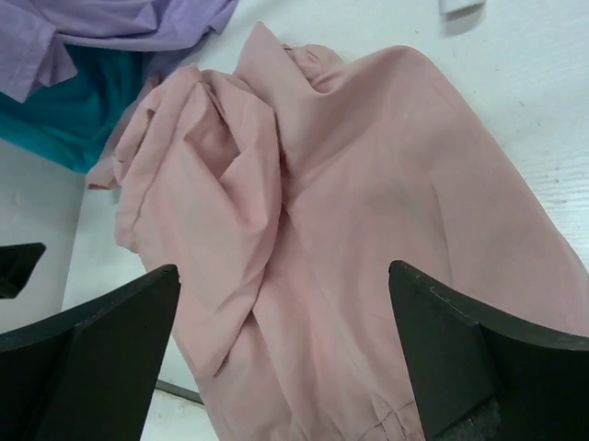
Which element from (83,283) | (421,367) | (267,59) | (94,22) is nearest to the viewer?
(421,367)

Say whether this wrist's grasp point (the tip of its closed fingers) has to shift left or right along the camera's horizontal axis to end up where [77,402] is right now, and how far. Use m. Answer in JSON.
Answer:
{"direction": "left", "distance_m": 0.044}

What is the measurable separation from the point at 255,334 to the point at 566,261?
265 millimetres

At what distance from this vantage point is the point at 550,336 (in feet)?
0.234

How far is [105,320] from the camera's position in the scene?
0.301ft

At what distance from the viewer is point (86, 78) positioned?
2.003ft

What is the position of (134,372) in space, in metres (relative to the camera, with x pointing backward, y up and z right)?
(-0.108, -0.045, -0.048)

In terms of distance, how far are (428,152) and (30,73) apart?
47.3 centimetres

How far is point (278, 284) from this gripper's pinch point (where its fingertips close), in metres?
0.209

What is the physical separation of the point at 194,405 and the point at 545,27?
464mm

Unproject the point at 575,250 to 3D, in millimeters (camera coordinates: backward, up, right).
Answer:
(-216, -16, 168)

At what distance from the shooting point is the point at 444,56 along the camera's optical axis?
29.7cm

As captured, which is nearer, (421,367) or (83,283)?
(421,367)

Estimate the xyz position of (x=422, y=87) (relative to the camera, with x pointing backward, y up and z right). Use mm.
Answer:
(-275, 103, 96)

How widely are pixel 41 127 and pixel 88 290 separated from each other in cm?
29.2

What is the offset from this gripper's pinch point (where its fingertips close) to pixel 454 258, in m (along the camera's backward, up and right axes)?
(-0.108, -0.006, 0.117)

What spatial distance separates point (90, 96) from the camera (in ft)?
2.070

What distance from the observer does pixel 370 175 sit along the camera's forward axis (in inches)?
12.43

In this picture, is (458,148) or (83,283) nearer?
(458,148)

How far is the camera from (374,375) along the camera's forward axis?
0.274 m

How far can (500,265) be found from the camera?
0.781ft

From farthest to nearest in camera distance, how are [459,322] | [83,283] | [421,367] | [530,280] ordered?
[83,283]
[530,280]
[421,367]
[459,322]

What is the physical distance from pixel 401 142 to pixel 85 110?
593mm

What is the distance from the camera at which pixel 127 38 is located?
54.0 cm

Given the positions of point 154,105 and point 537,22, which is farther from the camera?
point 154,105

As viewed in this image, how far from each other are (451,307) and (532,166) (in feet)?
0.646

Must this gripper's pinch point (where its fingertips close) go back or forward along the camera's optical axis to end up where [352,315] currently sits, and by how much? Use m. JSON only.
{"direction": "forward", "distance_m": 0.149}
